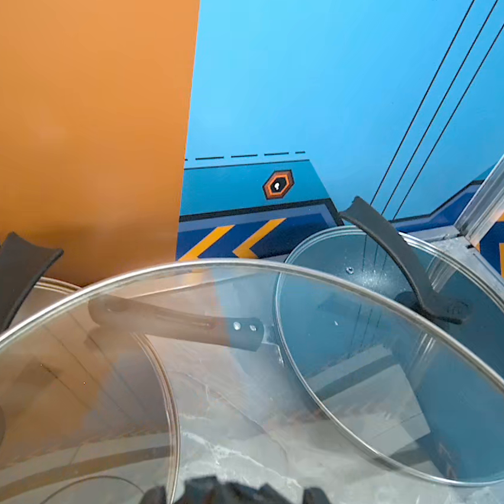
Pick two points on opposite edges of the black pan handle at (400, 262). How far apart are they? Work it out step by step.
Actual size ~ 14.7 cm
Endpoints: (352, 203), (449, 322)
Size in pixels = sqrt((449 - 352)**2 + (322 - 203)**2) = 154 px
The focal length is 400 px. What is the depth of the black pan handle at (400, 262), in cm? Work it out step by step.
Depth = focal length * actual size / size in pixels = 400 * 14.7 / 154 = 38.2 cm
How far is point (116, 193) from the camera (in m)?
0.440
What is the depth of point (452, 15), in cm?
44.7
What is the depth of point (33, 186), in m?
0.397
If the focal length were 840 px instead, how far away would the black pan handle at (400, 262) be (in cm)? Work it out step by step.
Depth = focal length * actual size / size in pixels = 840 * 14.7 / 154 = 80.2 cm
